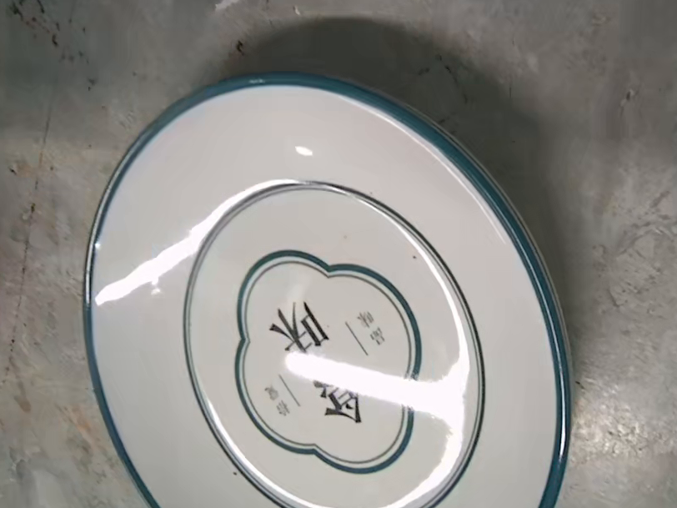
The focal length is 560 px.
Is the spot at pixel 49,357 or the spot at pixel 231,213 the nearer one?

The spot at pixel 231,213.

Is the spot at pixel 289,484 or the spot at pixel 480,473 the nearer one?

The spot at pixel 480,473.

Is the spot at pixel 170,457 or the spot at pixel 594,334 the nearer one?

The spot at pixel 594,334.

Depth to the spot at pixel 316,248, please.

8.7 inches.

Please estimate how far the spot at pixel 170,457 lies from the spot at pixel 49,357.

3.9 inches.

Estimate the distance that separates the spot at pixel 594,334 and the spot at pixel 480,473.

2.4 inches.

